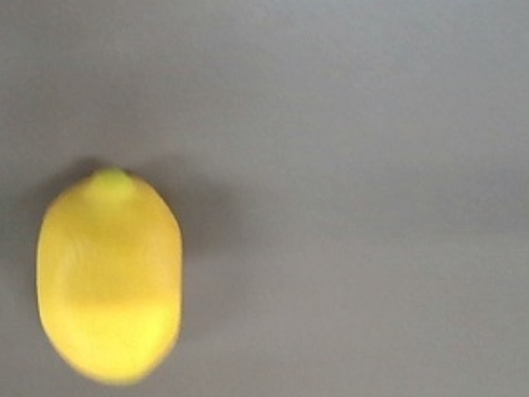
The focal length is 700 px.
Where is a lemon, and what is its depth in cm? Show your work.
Location: (107, 275)
Endpoints: (110, 168), (110, 383)
Apparent size = 383 - 168 = 215 px
Actual size ~ 8.8 cm
Depth = focal length * actual size / apparent size = 700 * 8.8 / 215 = 28.7 cm
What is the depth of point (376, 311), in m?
0.331
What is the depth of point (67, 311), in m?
0.265
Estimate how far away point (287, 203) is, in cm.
31.3
